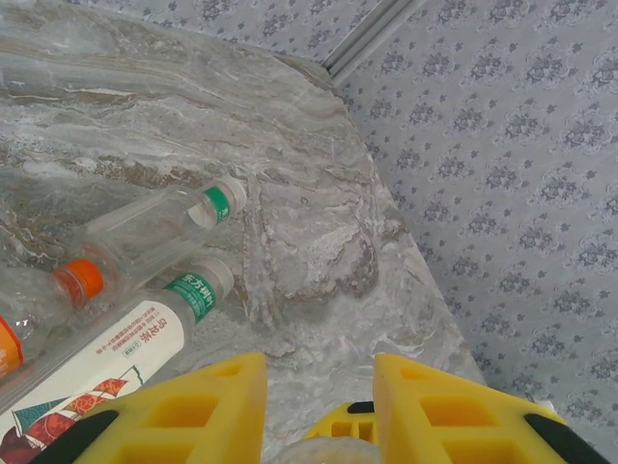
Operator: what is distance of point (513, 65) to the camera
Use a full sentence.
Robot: From where the picture was taken, point (513, 65) is about 0.593 m away.
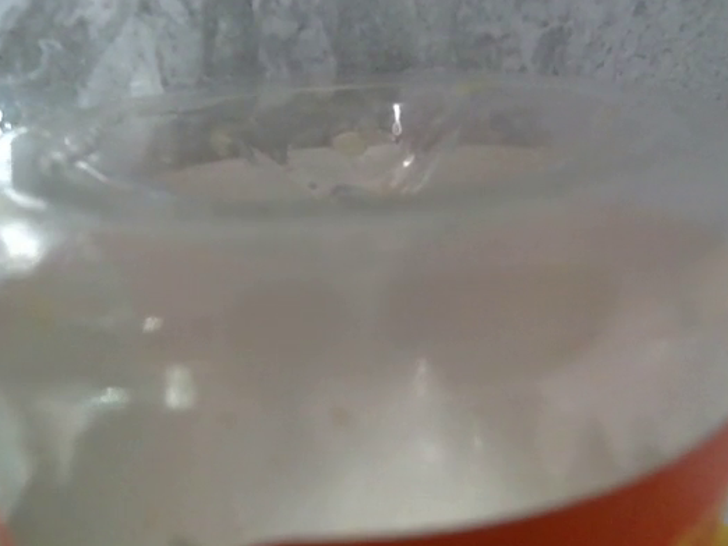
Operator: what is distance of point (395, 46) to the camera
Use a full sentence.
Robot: From where the picture was taken, point (395, 46) is about 0.067 m away.
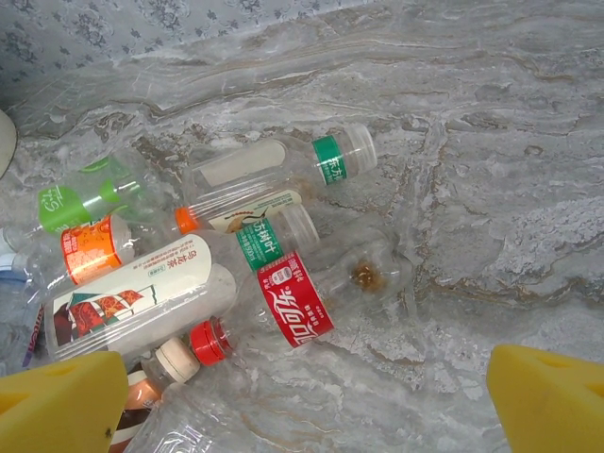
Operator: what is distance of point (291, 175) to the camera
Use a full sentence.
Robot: From where the picture was taken, point (291, 175) is about 0.305 m away.
